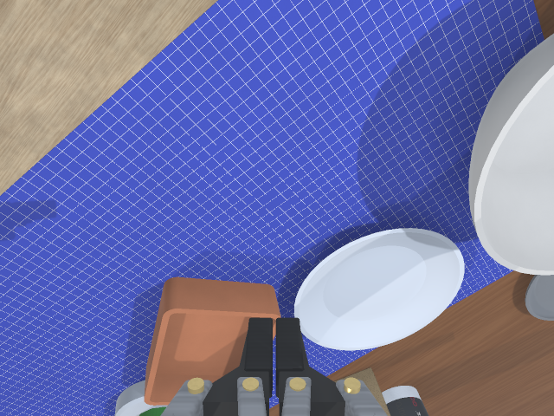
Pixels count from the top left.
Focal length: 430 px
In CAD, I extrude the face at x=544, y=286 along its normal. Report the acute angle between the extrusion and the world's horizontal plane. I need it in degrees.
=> 90°.
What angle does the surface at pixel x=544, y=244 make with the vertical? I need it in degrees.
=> 28°.
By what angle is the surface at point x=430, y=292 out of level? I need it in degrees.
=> 24°.
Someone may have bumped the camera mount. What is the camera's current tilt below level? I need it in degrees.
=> 51°.
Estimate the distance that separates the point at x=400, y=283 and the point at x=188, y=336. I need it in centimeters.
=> 20.2 cm.
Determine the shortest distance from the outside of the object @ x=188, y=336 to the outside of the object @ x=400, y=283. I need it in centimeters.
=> 1.4 cm.
